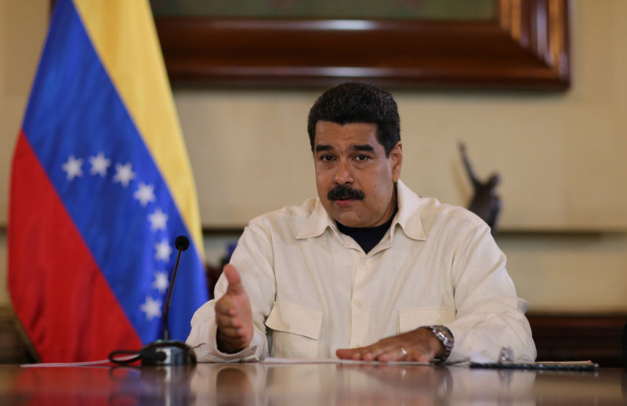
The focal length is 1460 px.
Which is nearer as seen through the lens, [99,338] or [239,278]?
[239,278]

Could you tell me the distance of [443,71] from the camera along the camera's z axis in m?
6.71

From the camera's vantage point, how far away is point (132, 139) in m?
6.03

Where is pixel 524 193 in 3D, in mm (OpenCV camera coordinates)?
(985, -46, 6828)

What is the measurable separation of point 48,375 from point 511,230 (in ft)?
13.2

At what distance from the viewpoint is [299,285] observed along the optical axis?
15.4 feet

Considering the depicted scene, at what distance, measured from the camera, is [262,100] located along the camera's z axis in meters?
6.88

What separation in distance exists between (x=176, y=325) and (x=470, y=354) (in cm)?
226

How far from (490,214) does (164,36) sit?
1702 millimetres

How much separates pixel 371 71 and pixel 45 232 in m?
1.75

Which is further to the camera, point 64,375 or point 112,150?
point 112,150

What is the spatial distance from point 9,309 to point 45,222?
660 mm

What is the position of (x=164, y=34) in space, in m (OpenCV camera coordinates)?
(-0.68, -0.77, 6.69)

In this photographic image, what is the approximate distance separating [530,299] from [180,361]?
3564 mm

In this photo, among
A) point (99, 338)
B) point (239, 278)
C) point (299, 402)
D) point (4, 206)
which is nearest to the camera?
point (299, 402)

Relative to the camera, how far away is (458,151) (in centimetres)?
684

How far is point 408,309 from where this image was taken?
4.53m

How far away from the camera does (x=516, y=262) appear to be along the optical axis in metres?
6.82

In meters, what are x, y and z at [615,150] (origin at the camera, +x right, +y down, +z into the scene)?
(1.42, -0.24, 6.88)

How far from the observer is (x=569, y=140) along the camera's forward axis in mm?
6883

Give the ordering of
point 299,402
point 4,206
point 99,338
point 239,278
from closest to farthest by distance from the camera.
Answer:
point 299,402 < point 239,278 < point 99,338 < point 4,206

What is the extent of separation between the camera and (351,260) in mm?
4738

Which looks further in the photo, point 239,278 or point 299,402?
point 239,278
